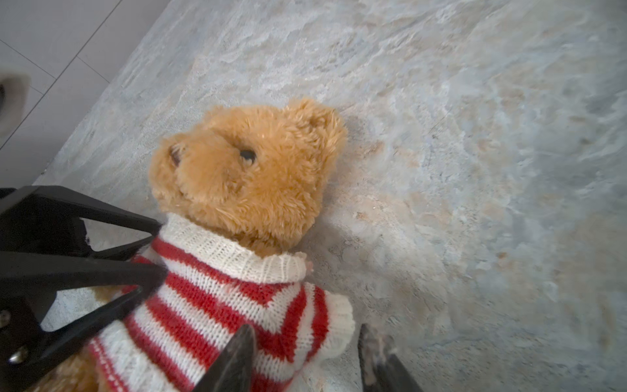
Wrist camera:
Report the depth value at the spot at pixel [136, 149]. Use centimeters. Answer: 33.5 centimeters
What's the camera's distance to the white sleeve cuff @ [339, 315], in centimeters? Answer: 11.5 centimeters
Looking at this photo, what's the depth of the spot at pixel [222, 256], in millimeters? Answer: 112 millimeters
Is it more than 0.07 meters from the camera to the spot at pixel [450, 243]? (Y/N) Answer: Y
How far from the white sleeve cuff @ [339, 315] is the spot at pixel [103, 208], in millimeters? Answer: 172 millimeters
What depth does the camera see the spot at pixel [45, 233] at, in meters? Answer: 0.144 meters
